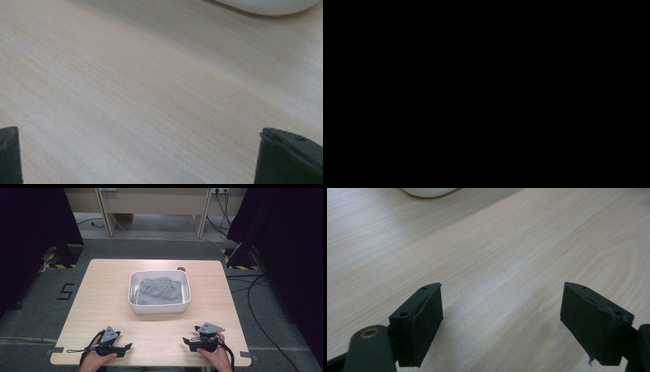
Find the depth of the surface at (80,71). 0.161 m.
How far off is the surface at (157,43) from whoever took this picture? 0.176 m.
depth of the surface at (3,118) 0.140 m.
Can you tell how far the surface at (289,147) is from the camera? 0.086 m.
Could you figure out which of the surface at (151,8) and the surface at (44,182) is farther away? The surface at (151,8).
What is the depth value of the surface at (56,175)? 0.123 m.
